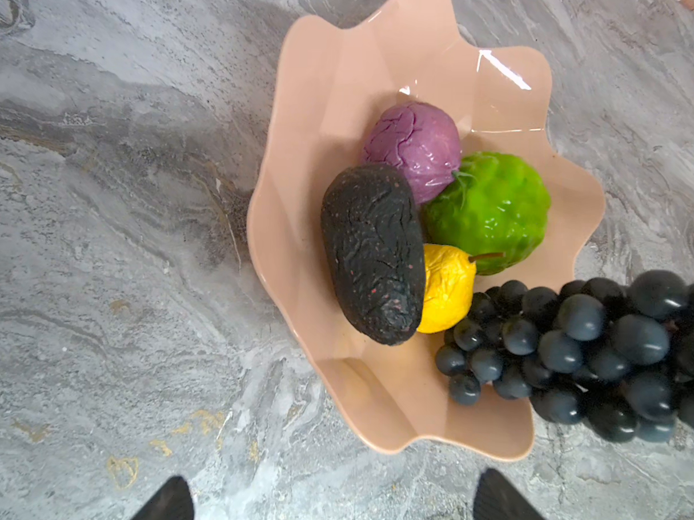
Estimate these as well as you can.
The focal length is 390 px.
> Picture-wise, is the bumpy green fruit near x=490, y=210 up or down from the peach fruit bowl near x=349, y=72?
Down.
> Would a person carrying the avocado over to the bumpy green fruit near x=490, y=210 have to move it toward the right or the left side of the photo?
Right.
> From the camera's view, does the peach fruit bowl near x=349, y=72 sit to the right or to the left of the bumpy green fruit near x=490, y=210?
Left.
